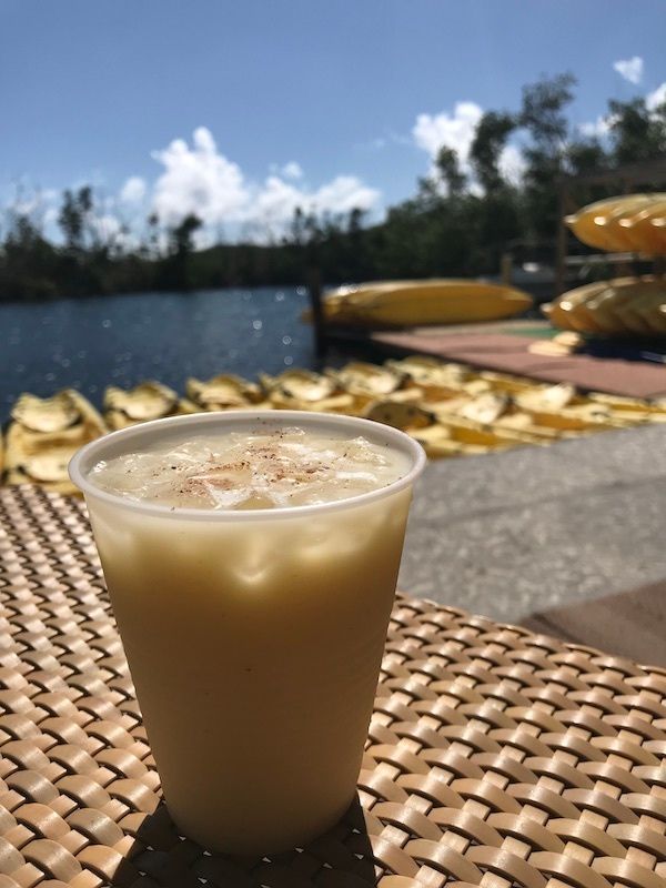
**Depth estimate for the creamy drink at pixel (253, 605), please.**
Around 269 mm

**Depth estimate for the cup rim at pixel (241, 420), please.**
Around 286 mm

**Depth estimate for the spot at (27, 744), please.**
Around 283 mm

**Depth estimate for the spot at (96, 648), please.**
Around 295 mm

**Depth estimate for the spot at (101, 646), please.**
Around 295 mm

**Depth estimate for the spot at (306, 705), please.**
Around 272 mm

